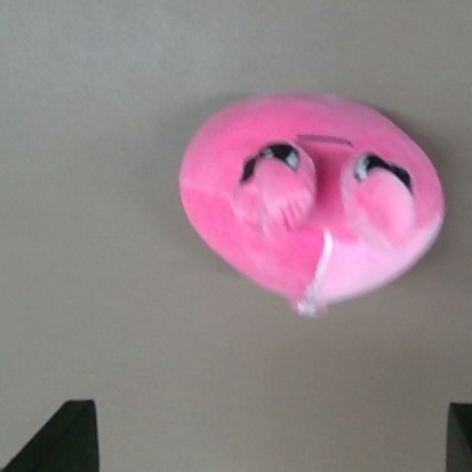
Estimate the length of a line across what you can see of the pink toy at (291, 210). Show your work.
Actual span ≈ 14.4 cm
Endpoints: (236, 267), (385, 117)
Span in the image = √((385 − 236)² + (267 − 117)²) = 211 px
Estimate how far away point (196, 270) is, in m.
0.522
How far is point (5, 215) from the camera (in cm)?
51.8
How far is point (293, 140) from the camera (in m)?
0.361
